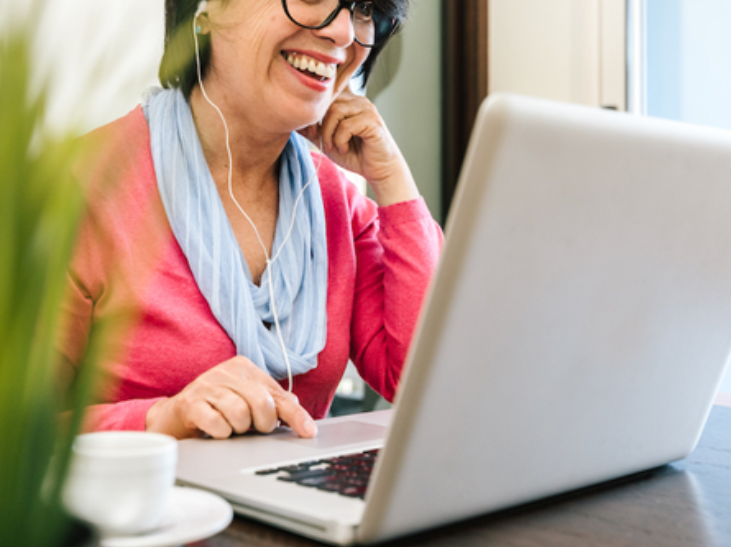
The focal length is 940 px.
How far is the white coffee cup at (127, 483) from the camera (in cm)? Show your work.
Endpoints: (65, 483), (173, 483)
True size ≈ 6.0 cm
Size in pixels = 173 - 65 = 108 px
Depth = focal length × true size / size in pixels = 940 × 6.0 / 108 = 52.2 cm
